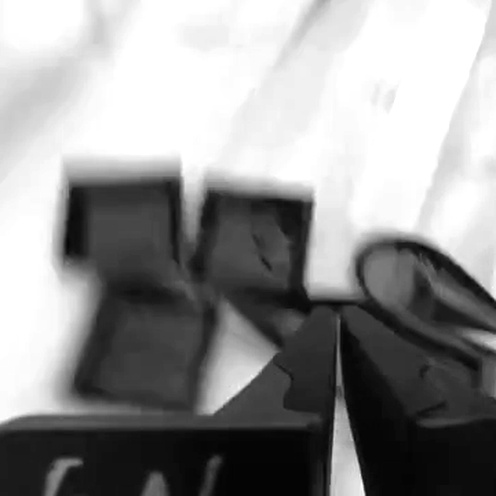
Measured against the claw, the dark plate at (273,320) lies left.
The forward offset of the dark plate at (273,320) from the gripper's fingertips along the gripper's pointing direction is 0.096m.
